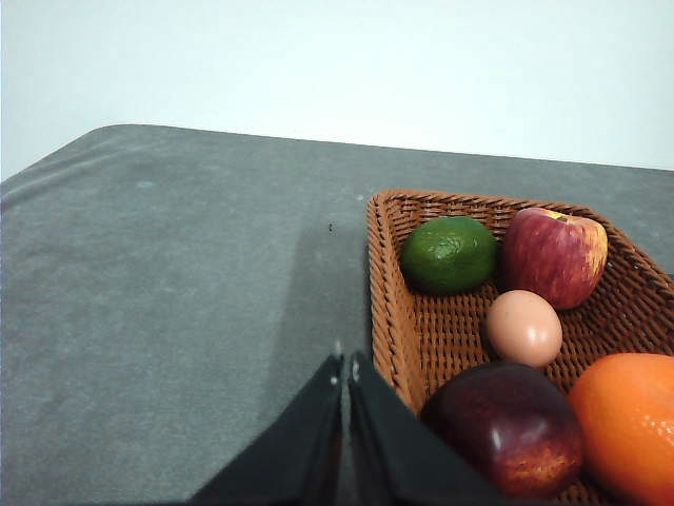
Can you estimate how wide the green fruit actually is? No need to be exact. about 3 inches
